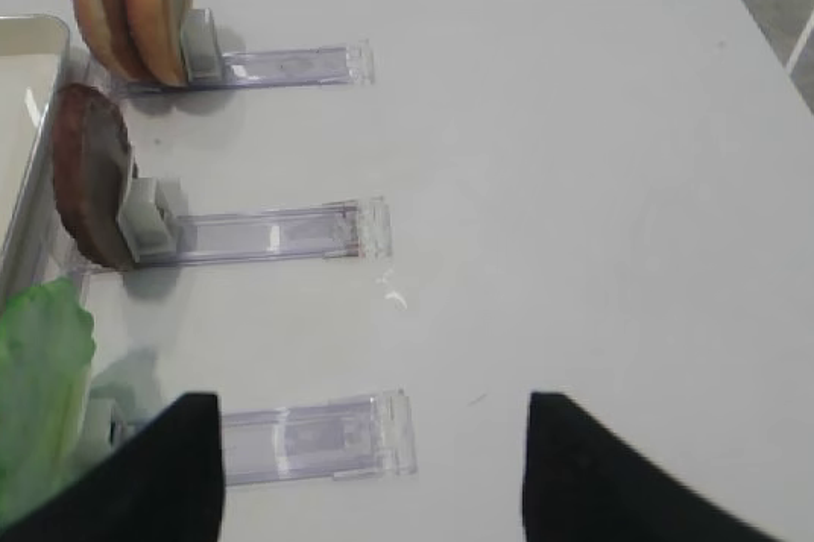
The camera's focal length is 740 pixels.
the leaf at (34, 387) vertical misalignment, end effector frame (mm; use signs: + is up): -65
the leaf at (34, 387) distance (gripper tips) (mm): 193
